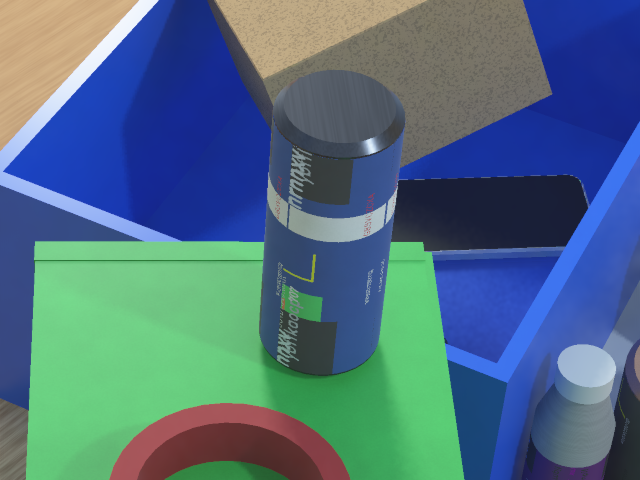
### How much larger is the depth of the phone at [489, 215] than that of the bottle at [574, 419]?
About 0.25 m.

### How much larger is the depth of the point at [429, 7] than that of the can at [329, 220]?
About 0.31 m.

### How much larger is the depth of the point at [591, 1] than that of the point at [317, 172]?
About 0.53 m.

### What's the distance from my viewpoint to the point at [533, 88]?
Looks like 1.23 m.

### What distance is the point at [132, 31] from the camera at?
1.23 m.

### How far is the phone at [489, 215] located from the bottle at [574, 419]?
Just about 0.28 m.

